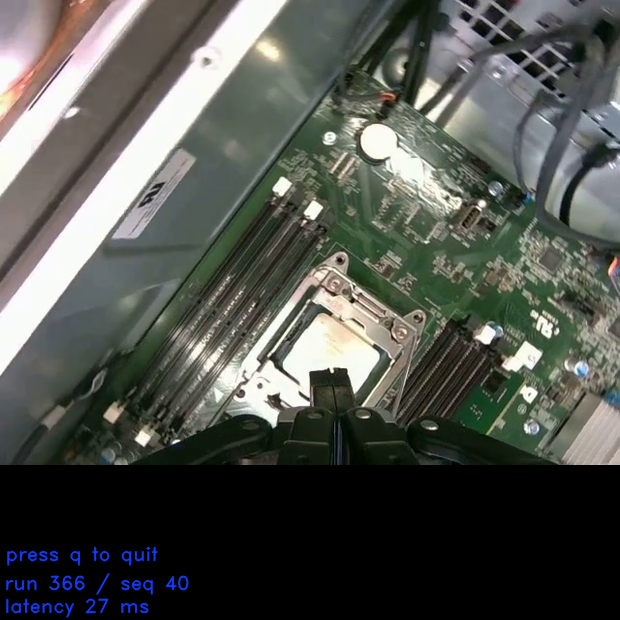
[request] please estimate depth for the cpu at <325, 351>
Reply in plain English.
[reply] Maybe 21.0 cm.
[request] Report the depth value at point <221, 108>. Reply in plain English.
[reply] About 10.9 cm from the camera.
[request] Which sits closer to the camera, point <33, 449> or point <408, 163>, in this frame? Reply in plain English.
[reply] Going with point <33, 449>.
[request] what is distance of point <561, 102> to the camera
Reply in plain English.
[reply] It's 22.6 cm away.
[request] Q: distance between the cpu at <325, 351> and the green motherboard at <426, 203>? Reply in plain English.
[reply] About 10.1 cm, straight-line.
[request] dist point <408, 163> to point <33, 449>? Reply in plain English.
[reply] It comes to 22.8 cm.
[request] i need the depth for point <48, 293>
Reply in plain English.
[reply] That's 6.7 cm.
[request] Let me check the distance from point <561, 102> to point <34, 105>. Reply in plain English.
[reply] Around 32.0 cm.
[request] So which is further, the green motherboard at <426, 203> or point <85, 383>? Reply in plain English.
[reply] That's the green motherboard at <426, 203>.
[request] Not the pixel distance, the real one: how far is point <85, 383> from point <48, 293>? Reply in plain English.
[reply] Estimated: 15.0 cm.
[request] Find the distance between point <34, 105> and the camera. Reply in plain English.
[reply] Around 23.5 cm.
